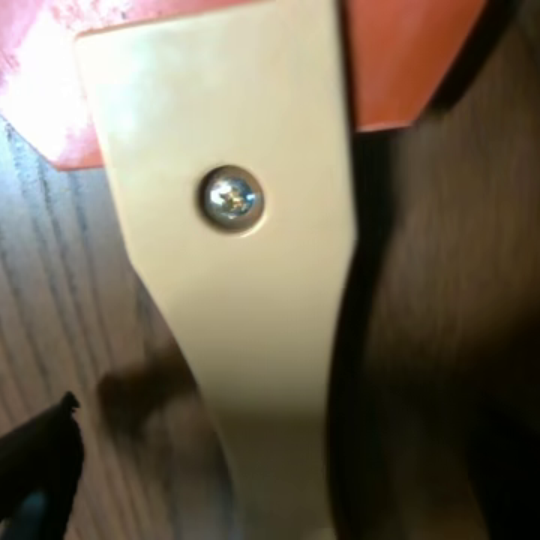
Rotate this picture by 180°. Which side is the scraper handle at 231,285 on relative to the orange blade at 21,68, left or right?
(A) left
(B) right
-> (A) left
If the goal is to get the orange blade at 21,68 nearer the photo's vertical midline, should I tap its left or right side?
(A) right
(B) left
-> (B) left
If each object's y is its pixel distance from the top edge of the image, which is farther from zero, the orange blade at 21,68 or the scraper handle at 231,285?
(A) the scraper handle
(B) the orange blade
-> (A) the scraper handle
